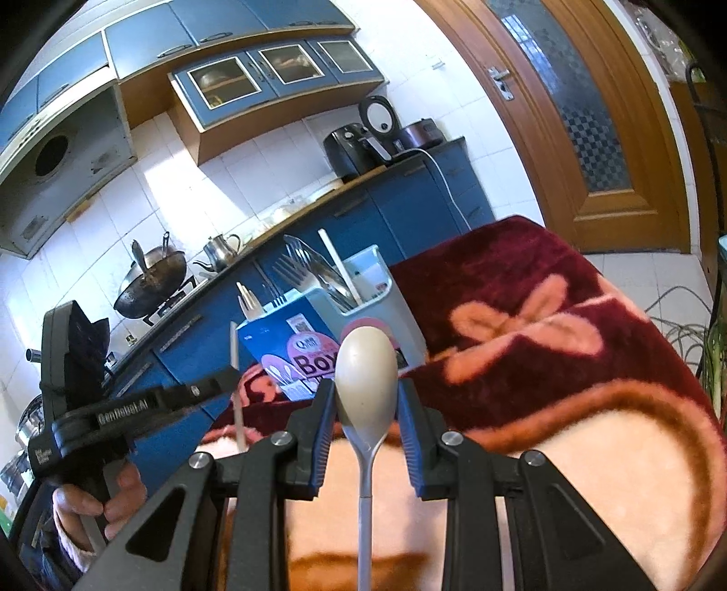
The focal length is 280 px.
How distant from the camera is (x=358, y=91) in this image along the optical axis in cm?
122.3

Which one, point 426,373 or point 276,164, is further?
point 276,164

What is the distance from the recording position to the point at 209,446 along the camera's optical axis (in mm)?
340

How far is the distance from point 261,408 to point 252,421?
0.023 metres

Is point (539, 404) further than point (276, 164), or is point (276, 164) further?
point (276, 164)

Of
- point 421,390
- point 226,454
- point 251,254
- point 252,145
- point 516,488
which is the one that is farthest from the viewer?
point 252,145

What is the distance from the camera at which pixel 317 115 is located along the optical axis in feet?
4.271

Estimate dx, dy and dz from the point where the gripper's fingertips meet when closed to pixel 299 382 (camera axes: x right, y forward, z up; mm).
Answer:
(-77, 183, -42)

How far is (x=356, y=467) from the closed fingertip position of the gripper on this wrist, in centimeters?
10.9

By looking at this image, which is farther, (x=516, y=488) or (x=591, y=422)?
(x=591, y=422)

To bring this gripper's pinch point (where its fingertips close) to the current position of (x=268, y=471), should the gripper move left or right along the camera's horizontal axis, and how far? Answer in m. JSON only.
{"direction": "left", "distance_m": 0.027}

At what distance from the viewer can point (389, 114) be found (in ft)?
4.352

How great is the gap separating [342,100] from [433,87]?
1.717ft

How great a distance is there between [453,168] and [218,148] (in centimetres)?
113.2

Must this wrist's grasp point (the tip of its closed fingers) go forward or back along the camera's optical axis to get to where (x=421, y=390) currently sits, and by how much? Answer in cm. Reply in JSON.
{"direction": "forward", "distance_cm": 10.6}

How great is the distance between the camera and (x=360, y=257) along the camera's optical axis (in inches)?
11.61

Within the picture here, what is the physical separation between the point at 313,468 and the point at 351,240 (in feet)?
2.871

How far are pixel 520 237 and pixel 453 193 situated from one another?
0.974m

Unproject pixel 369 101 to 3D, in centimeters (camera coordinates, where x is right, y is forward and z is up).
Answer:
(2.9, 121.8, 119.0)

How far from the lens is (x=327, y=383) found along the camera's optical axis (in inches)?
4.60

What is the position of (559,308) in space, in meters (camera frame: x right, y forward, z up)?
(0.194, 0.229, 0.006)

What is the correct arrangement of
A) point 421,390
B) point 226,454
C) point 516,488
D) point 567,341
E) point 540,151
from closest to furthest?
point 516,488, point 567,341, point 421,390, point 226,454, point 540,151

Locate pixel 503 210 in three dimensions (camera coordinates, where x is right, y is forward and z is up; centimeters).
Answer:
(78.3, 135.5, 59.1)

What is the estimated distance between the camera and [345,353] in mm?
125

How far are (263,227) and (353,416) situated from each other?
1.069m

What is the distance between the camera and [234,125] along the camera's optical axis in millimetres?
875

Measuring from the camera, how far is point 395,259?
1007 millimetres
